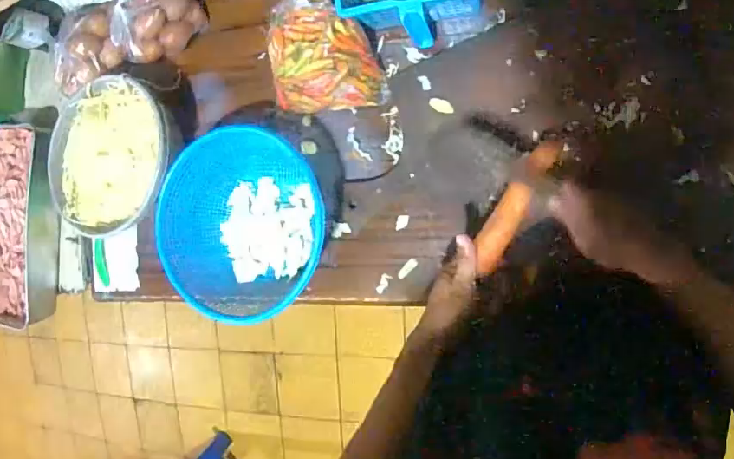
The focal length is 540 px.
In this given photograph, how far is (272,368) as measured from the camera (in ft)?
5.013

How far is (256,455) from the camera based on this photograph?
5.150ft

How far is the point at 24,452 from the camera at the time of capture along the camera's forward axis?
76.96 inches

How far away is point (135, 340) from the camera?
66.25 inches

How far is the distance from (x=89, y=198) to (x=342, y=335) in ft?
3.014

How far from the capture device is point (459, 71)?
633 mm

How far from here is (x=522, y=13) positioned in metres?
0.616

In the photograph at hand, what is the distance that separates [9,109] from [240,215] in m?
0.539

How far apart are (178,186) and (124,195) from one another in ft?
0.333

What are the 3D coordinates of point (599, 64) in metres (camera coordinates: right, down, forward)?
(0.278, -0.206, 0.585)

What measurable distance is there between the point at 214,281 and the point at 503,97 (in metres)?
0.432

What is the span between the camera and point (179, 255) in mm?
653

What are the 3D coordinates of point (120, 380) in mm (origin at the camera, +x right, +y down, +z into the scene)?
(-875, 507, 1689)

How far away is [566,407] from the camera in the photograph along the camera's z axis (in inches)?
15.63

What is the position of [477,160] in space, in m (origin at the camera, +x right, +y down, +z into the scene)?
(0.130, -0.083, 0.624)

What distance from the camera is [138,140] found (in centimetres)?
66.4
